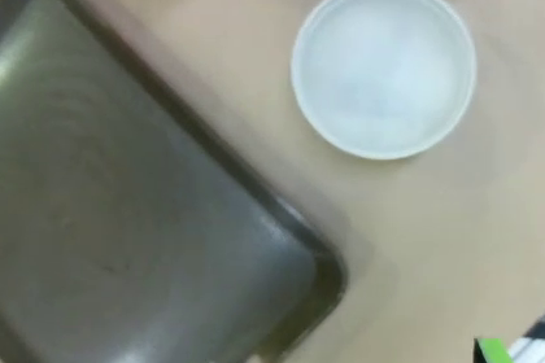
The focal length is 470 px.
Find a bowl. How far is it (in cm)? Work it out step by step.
Location: (386, 65)
Opposite edges: (318, 4), (448, 134)
Span in the image = √((448 - 318)² + (134 - 4)²) = 184 px
Physical span ≈ 12.8 cm
Distance = focal length · physical span / span in the image = 470 · 12.8 / 184 = 32.7 cm
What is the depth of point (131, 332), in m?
0.316
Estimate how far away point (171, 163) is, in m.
0.317
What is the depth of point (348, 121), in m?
0.318
